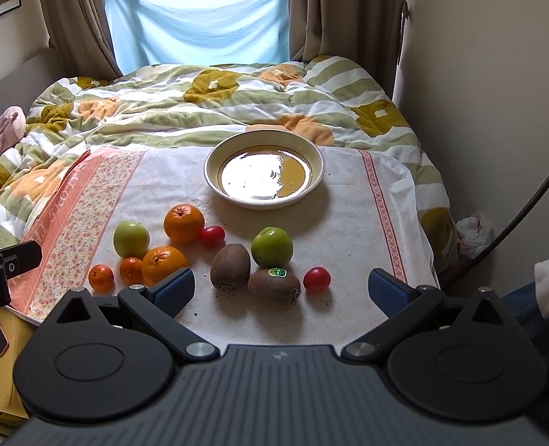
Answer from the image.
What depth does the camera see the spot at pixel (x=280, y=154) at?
It's roughly 19.3 inches from the lens.
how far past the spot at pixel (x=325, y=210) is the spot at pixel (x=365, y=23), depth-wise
The gap is 25.9 inches.
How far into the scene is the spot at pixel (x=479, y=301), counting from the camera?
It's 2.8 inches away.
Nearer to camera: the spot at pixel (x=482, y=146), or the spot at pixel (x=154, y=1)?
The spot at pixel (x=482, y=146), by the look of it.
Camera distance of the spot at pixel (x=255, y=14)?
Somewhere near 48.2 inches.
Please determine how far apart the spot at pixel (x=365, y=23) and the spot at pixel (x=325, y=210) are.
It comes to 49.7 inches.
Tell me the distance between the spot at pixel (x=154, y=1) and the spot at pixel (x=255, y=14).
25.0 inches or so.
